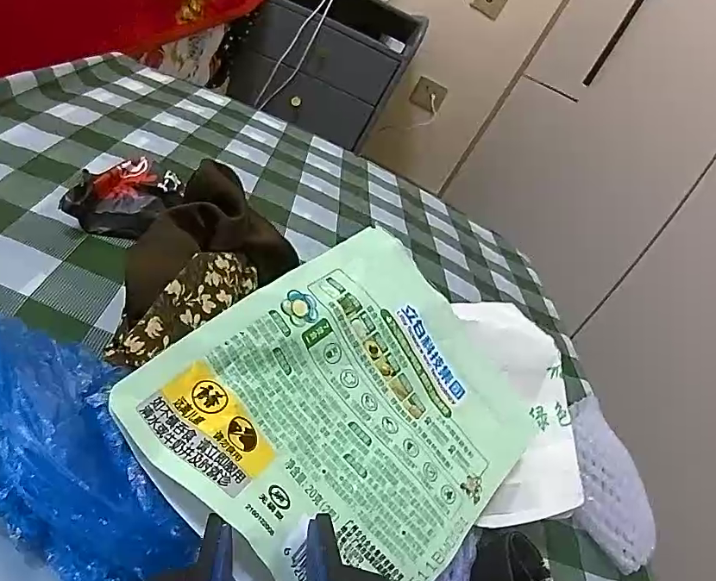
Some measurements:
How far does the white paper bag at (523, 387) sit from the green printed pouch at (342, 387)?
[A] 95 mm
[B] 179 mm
[A]
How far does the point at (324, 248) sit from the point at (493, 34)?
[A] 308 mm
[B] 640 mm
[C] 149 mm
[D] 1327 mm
[D]
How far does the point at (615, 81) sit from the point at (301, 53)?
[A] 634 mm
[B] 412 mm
[A]
